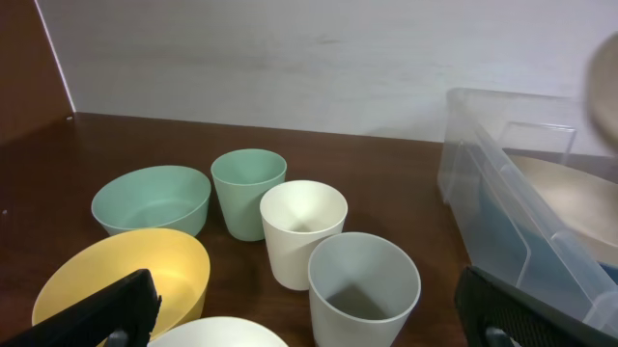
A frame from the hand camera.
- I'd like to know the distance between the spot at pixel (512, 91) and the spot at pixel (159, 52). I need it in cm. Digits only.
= 64.6
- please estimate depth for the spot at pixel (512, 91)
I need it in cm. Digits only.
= 54.9
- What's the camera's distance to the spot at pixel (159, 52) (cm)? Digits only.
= 58.5
